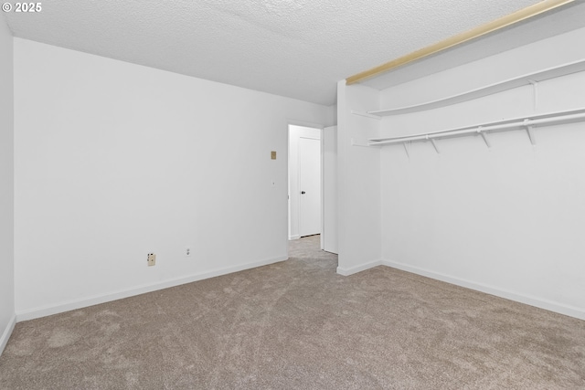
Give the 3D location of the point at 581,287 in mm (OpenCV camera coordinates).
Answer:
(2396, 765, 2391)

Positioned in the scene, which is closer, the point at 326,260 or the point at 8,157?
the point at 8,157

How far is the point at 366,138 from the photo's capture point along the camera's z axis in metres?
3.73

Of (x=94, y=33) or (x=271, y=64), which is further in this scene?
(x=271, y=64)

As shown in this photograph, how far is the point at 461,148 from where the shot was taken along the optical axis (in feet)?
10.3

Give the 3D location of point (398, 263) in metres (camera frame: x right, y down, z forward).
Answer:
(1.39, 0.90, 3.79)

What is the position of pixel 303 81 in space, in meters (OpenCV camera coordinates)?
(0.14, -1.37, 3.49)

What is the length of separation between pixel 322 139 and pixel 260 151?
124 cm

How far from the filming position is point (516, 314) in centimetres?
246

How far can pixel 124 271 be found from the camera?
293 centimetres

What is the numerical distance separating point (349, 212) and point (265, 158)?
53.4 inches

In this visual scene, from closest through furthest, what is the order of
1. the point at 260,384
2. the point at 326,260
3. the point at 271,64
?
the point at 260,384
the point at 271,64
the point at 326,260

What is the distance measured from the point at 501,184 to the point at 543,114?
28.5 inches

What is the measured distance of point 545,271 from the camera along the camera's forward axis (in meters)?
2.59

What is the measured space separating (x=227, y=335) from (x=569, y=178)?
3.09 metres

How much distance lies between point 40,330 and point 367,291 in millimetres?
2853

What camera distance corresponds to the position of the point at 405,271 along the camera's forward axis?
12.0ft

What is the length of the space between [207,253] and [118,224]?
3.36ft

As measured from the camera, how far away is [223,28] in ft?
7.48

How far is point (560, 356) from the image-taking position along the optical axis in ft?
6.10

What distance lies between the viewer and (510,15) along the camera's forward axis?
2123 millimetres

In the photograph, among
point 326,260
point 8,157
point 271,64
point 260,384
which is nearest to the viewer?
point 260,384

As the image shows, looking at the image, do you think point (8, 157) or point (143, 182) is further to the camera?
point (143, 182)
